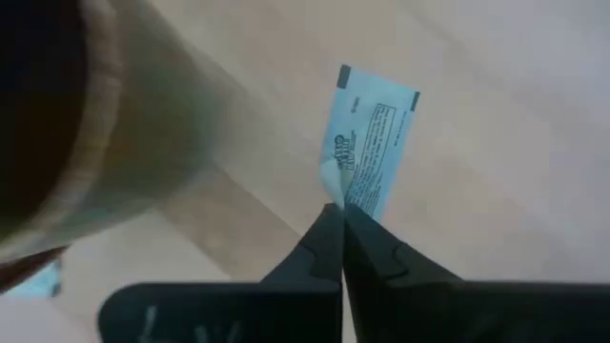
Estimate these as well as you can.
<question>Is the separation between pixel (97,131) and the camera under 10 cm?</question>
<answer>yes</answer>
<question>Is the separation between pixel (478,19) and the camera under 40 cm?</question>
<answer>yes</answer>
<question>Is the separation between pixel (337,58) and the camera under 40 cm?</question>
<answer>yes</answer>
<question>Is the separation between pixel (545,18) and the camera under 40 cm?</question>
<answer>yes</answer>
